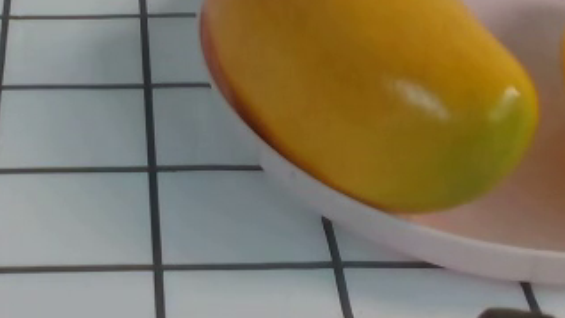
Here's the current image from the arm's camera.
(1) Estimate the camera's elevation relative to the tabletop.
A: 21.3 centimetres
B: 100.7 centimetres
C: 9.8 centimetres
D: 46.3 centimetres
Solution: A
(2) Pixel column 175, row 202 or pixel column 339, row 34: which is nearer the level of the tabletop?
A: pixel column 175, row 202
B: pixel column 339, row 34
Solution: A
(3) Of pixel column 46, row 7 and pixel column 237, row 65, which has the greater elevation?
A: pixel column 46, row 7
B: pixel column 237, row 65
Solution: B
